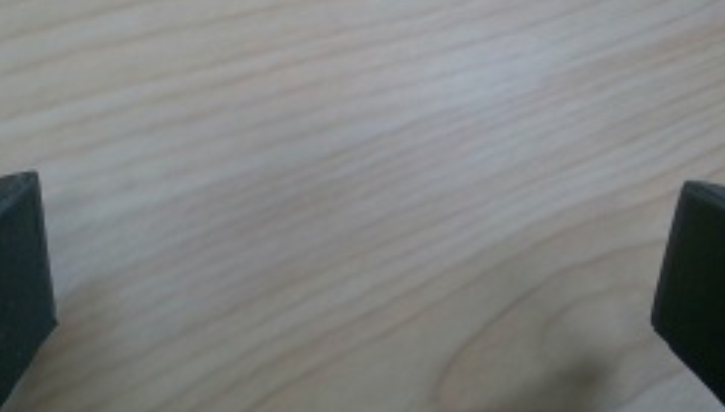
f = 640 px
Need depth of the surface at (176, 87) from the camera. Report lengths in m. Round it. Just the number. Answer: 0.12
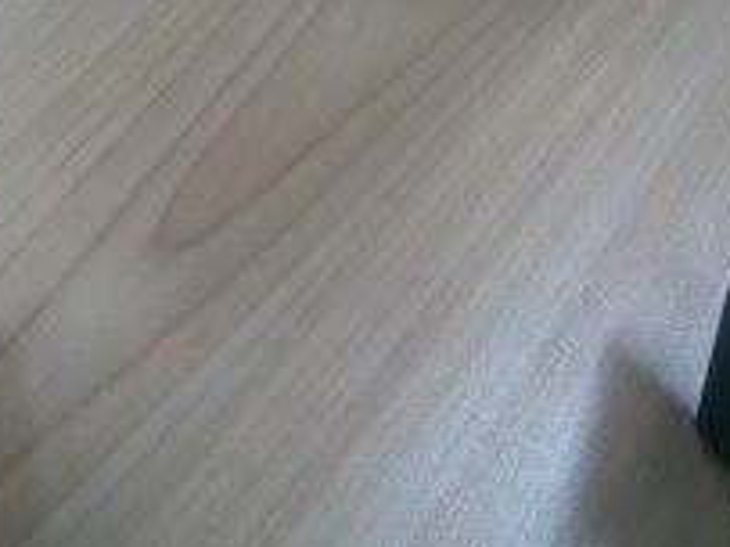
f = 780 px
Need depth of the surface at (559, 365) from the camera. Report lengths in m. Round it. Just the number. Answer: 0.11
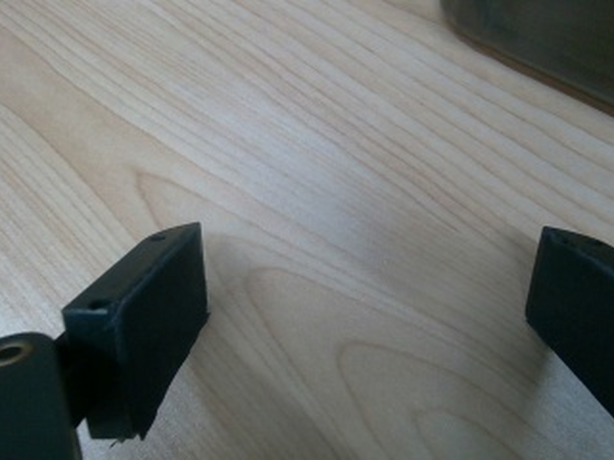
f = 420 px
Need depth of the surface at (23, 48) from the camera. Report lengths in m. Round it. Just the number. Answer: 0.15
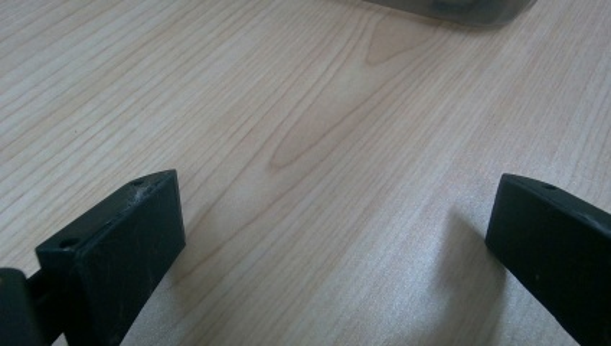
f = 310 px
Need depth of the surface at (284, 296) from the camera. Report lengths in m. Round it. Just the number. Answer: 0.09
